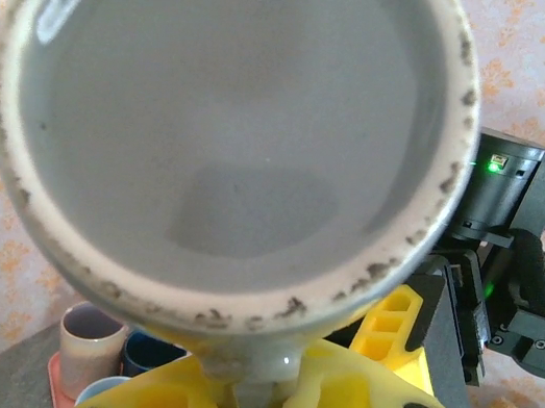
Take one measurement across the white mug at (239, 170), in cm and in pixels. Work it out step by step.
Real size ≈ 6.2 cm
Endpoints: (1, 170), (469, 170)
Size in pixels = 469 - 1 = 468 px
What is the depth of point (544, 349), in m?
0.223
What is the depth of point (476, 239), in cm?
24.5
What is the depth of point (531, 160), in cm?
22.0
